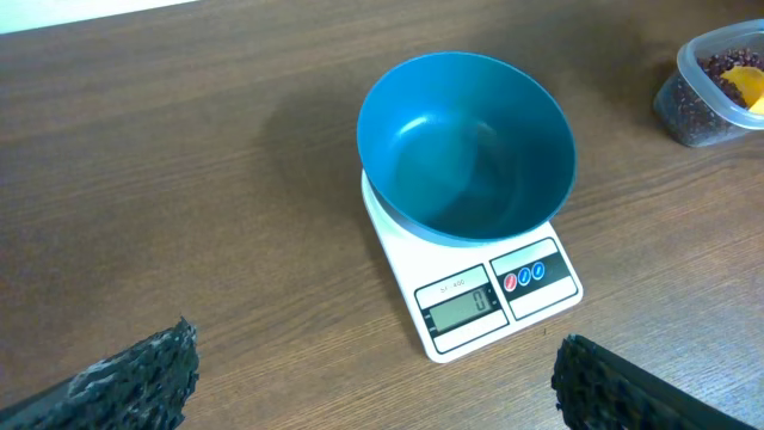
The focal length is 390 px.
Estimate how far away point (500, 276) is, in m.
0.338
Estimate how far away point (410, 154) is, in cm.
35.7
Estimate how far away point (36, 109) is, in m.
0.391
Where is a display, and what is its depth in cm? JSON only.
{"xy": [468, 306], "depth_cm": 32.7}
